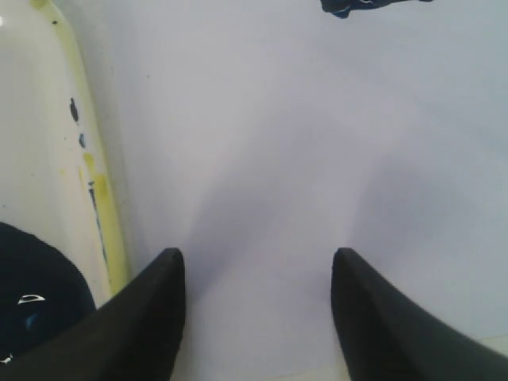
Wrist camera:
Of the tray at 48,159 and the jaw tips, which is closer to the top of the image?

the tray at 48,159

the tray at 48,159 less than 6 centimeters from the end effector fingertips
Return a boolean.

false

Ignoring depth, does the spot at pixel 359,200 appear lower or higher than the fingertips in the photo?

higher

